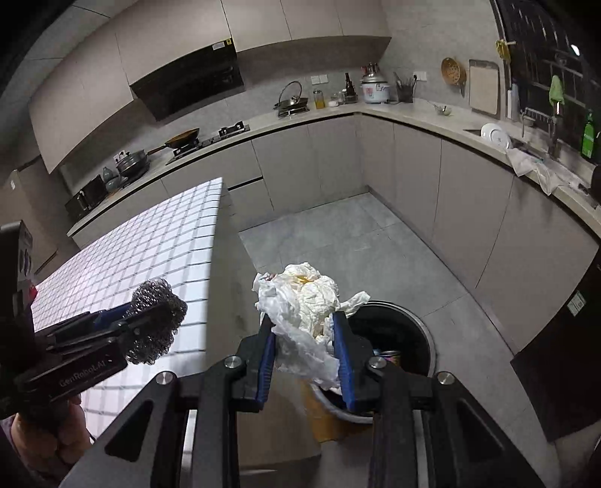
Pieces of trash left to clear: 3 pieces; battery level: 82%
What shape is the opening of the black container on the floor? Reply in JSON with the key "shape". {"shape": "round"}
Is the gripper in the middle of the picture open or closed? The gripper is partly open, with crumpled white material between its fingers.
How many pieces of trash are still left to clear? 3 pieces
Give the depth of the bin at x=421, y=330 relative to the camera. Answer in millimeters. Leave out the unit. 378
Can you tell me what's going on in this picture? In a grey kitchen, a gripper holds crumpled white material by a black bin, while another gripper on the left holds a scrubber over a checkered surface.
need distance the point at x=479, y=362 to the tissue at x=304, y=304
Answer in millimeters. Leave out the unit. 1189
